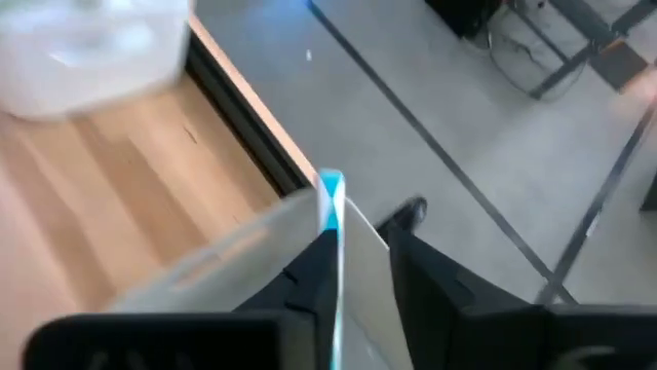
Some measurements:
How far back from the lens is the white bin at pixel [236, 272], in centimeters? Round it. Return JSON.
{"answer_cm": 22}

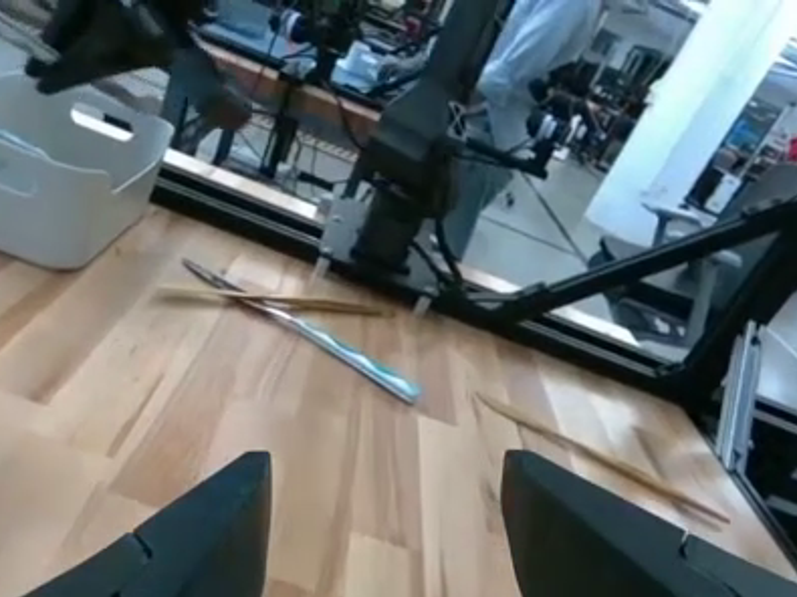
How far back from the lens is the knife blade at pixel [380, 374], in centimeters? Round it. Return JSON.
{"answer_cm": 50}

